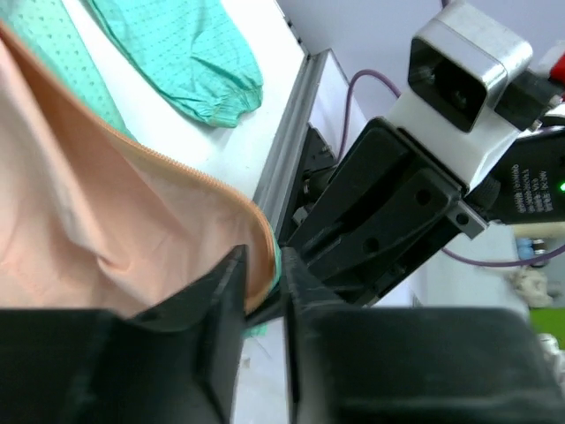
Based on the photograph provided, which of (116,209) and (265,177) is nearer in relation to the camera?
(116,209)

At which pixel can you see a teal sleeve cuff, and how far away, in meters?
(216,88), 0.328 meters

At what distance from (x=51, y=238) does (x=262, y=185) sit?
0.720 feet

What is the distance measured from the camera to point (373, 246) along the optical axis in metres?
0.178

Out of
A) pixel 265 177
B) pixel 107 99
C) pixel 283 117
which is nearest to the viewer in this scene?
pixel 107 99

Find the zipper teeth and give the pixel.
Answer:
[159, 155]

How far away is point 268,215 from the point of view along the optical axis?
0.375 m

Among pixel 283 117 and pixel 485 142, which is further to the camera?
pixel 283 117

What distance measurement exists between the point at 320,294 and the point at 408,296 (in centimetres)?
73.0

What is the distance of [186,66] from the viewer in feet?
0.980

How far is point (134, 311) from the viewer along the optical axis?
0.080 m

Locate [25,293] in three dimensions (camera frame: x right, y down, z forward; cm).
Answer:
(-12.8, 4.0, 17.5)

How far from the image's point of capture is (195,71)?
0.308 meters

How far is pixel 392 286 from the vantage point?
0.662 ft

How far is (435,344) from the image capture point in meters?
0.041

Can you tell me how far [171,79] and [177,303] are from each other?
24.1 cm

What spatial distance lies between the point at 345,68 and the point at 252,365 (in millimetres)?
509

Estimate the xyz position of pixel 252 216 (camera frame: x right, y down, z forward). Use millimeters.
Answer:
(-11, 1, 169)

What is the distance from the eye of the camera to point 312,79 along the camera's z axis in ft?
1.774
